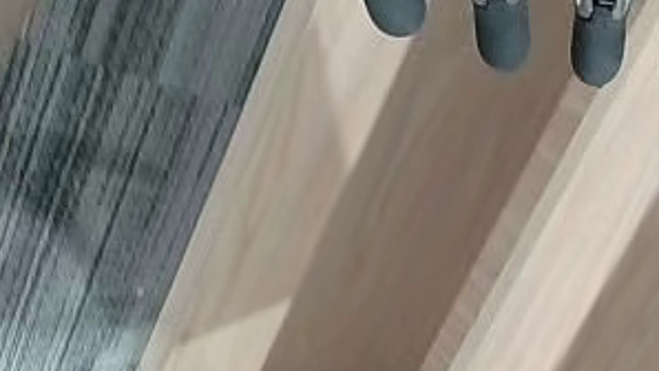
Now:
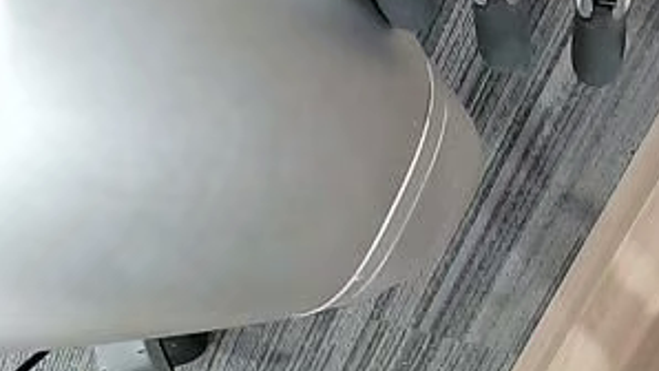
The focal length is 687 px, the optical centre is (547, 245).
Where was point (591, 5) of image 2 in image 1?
on the gripper
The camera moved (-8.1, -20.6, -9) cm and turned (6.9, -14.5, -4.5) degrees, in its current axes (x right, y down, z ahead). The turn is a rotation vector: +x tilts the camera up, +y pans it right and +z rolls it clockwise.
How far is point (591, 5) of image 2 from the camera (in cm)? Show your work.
In image 1: it moves with the camera, so can't triangulate
Depth by eye ≈ 15.4 cm
